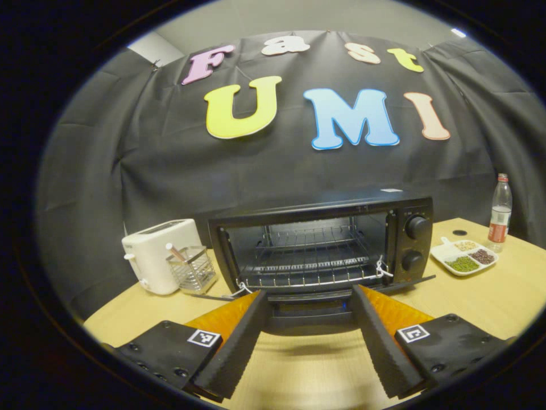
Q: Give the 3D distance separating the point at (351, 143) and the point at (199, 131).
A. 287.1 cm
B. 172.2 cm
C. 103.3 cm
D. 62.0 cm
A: D. 62.0 cm
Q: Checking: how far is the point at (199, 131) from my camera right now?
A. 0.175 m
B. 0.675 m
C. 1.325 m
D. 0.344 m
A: B. 0.675 m
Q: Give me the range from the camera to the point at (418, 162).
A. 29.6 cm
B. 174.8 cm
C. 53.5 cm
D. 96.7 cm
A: C. 53.5 cm
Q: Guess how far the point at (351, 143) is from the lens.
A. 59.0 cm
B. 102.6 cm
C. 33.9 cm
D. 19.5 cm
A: A. 59.0 cm
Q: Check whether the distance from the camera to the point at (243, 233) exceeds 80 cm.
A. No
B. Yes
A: A. No
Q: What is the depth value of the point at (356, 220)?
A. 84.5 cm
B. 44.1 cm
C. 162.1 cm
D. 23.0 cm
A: B. 44.1 cm
